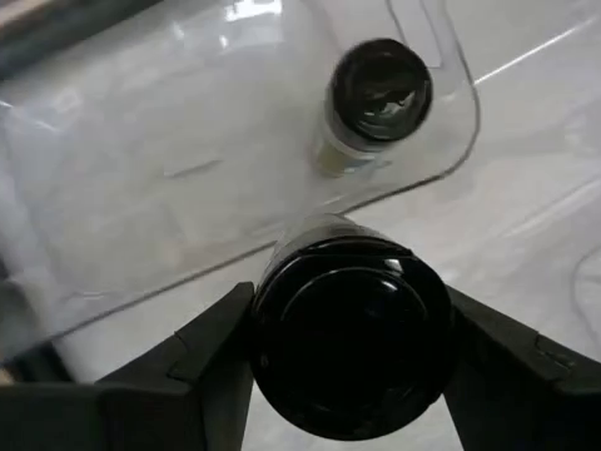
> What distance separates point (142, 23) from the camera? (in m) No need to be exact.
0.27 m
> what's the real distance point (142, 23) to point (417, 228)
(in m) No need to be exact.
0.23 m
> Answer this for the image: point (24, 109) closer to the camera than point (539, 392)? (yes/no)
No
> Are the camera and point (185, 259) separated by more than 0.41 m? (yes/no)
No
